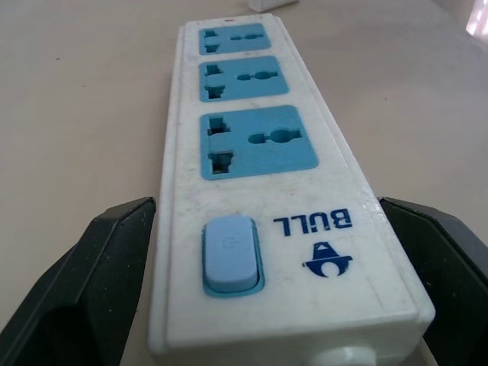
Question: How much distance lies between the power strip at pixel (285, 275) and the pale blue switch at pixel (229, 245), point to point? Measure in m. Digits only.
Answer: 0.013

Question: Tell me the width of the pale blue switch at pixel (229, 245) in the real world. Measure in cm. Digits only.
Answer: 1.1

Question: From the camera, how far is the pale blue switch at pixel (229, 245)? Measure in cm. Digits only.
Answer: 7.1

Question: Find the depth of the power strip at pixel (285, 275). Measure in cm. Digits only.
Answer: 6.9

